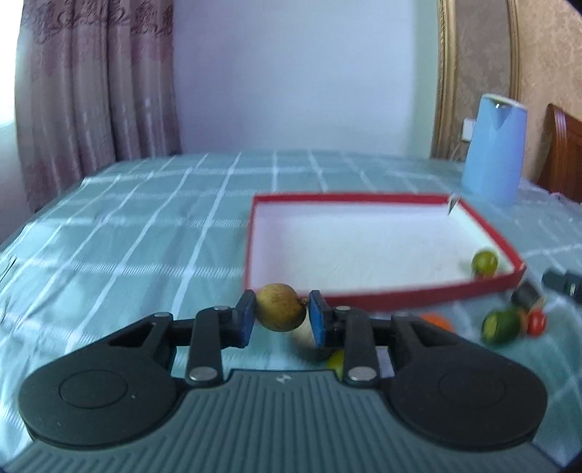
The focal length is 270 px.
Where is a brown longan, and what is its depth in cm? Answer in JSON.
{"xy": [280, 307], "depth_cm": 13.8}
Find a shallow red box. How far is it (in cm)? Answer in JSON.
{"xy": [378, 303], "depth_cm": 20.7}
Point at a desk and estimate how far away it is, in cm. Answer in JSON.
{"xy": [145, 233], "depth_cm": 33.2}
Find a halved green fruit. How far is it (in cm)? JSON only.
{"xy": [500, 326], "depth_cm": 16.7}
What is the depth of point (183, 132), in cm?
127.6
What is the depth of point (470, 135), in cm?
87.2
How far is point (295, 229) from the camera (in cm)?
34.1
